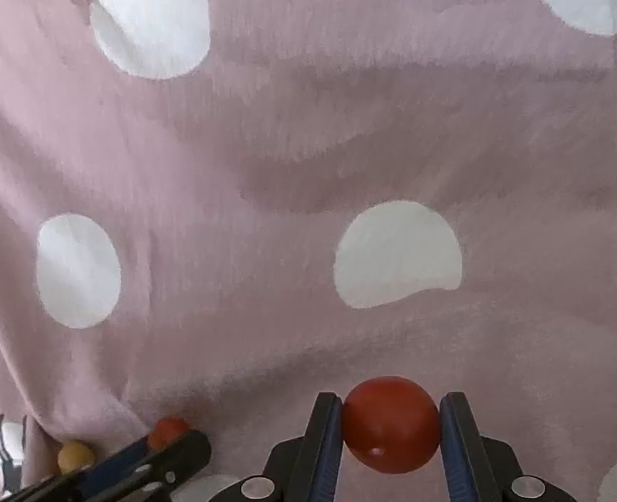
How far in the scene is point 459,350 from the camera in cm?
16.5

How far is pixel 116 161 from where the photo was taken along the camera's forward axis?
0.758ft

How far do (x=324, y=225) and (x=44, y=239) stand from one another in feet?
0.596

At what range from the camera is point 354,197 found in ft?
0.747

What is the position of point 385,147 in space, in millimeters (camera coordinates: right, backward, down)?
(35, -205, -50)

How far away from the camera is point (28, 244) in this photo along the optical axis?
0.818 ft

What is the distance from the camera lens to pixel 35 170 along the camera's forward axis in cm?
23.9

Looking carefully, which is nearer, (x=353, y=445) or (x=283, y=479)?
(x=283, y=479)

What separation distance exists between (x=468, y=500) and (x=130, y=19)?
22.8 cm

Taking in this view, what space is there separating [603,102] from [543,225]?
7.3 centimetres

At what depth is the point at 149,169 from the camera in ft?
0.757

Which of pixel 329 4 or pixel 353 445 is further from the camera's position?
pixel 329 4

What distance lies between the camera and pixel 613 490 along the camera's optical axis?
10.5 cm

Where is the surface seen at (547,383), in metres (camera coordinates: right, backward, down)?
(0.085, -0.135, 0.047)

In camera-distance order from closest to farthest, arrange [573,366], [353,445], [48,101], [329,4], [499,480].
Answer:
[499,480], [353,445], [573,366], [329,4], [48,101]

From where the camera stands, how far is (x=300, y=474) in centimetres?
8.2

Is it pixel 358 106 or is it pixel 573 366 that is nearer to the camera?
pixel 573 366

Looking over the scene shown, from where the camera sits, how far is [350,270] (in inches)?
9.30

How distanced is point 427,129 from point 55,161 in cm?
21.6

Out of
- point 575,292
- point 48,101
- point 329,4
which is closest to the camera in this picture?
point 329,4

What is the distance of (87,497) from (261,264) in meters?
0.153

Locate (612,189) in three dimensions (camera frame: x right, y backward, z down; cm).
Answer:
(15.7, -18.9, -3.7)

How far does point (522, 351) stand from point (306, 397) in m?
0.096
